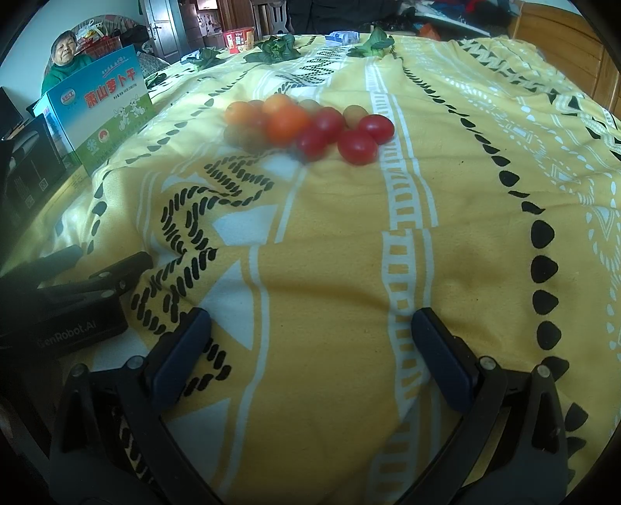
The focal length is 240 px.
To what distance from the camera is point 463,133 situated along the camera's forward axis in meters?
0.157

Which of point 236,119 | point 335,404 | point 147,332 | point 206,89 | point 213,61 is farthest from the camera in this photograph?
point 213,61

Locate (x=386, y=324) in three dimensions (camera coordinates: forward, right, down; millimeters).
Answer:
(88, 32, 31)

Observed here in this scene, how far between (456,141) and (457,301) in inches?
5.46

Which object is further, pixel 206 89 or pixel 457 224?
pixel 206 89

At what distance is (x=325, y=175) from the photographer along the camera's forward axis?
15.8 centimetres

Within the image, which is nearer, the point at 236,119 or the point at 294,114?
the point at 294,114

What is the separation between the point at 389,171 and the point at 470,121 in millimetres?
139

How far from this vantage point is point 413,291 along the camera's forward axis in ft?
0.305

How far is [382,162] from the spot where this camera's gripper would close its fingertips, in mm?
114

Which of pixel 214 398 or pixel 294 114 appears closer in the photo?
pixel 214 398

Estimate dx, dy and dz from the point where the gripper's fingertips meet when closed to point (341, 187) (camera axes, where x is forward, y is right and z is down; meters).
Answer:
(0.017, 0.021, -0.074)

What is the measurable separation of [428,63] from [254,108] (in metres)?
0.521

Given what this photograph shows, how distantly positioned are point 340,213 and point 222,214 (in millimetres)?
63

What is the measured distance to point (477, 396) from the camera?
0.047 m

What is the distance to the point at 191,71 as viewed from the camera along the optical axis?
590mm

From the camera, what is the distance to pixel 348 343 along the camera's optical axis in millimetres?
85

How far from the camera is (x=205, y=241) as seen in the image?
118 mm

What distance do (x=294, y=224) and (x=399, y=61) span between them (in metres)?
0.486

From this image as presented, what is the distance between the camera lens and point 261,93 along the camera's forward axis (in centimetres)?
26.5

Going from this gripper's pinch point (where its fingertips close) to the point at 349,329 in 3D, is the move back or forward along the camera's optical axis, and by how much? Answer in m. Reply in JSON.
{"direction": "back", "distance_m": 0.041}

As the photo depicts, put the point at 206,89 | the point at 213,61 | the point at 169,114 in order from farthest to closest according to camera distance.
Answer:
1. the point at 213,61
2. the point at 206,89
3. the point at 169,114

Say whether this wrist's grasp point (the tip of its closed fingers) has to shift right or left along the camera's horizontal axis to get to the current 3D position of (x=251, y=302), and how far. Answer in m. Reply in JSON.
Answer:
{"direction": "left", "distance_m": 0.025}

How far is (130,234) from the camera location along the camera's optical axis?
0.431 ft

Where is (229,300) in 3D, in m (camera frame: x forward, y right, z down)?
(0.100, -0.034, 0.023)

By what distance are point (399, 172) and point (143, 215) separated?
0.571 feet

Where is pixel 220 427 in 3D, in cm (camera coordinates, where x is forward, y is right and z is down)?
(6.5, -3.1, 6.6)
